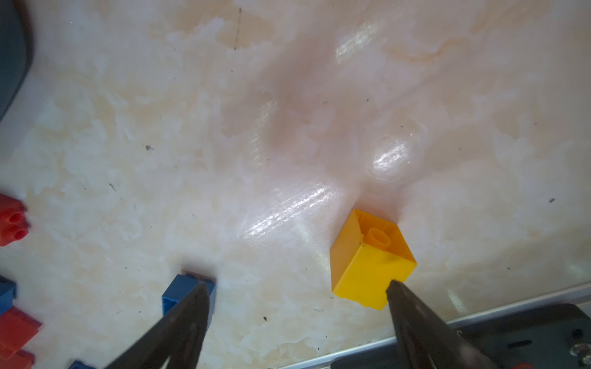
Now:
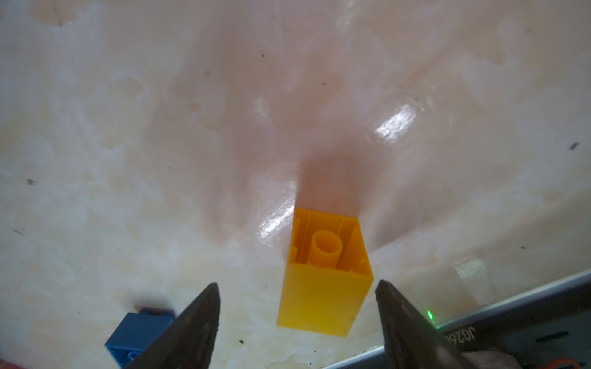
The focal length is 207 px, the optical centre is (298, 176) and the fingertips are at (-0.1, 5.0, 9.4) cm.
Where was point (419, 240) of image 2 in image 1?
[436, 250]
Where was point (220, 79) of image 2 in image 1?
[333, 107]
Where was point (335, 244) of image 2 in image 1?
[385, 238]
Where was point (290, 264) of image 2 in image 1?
[362, 245]
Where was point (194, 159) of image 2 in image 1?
[290, 158]
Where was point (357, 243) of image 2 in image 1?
[400, 241]
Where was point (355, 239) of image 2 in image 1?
[398, 238]
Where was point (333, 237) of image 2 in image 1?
[382, 234]
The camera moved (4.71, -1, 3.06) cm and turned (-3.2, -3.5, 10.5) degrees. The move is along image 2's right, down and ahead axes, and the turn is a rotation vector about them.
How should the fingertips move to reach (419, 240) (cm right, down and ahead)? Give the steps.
In image 1: (436, 250)
Lens distortion: small
With the camera's turn undone = (436, 250) rotated by (3.2, 3.5, -10.5) degrees = (463, 212)
Disparity in x = 463 − 419 = 44 px
Pixels from centre = 463 − 298 = 165 px
Depth = (focal length × move right − pixels from centre × move ahead) ÷ disparity = (207 × 4.71 − 165 × 3.06) ÷ 44 = (974.97 − 504.9) ÷ 44 = 470.07 ÷ 44 = 10.7 cm
Right of the camera ≈ 6.2 cm
Down from the camera ≈ 3.1 cm
From the fingertips = (right, down, depth) − fingertips = (6.2, 3.1, 10.7) − (-0.1, 5.0, 9.4) = (6.3, -1.9, 1.3) cm
Between the fingers? no
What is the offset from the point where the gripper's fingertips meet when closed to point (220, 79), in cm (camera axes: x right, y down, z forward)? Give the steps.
In image 1: (333, 107)
Lens distortion: small
With the camera's turn undone = (333, 107) rotated by (3.2, 3.5, -10.5) degrees = (332, 87)
Disparity in x = 332 − 220 = 112 px
Pixels from centre = 332 − 298 = 34 px
Depth = (focal length × move right − pixels from centre × move ahead) ÷ disparity = (207 × 4.71 − 34 × 3.06) ÷ 112 = (974.97 − 104.04) ÷ 112 = 870.93 ÷ 112 = 7.8 cm
Right of the camera ≈ -2.9 cm
Down from the camera ≈ -3.4 cm
From the fingertips = (right, down, depth) − fingertips = (-2.9, -3.4, 7.8) − (-0.1, 5.0, 9.4) = (-2.8, -8.4, -1.6) cm
Between the fingers? no
